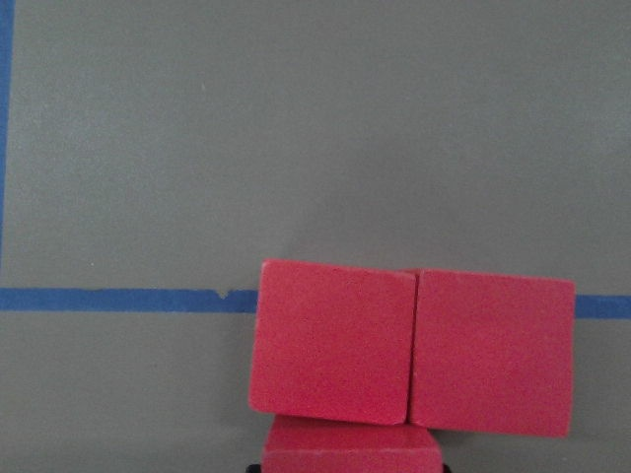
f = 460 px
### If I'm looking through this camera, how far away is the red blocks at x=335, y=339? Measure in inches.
5.8 inches

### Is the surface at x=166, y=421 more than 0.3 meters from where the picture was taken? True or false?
false

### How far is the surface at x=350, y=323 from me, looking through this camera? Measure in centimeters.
14.8 centimeters

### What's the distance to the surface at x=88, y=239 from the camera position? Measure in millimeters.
201 millimeters

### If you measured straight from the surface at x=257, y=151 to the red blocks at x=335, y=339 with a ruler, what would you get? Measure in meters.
0.095 meters

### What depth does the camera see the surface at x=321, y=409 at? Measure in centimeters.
14.6 centimeters

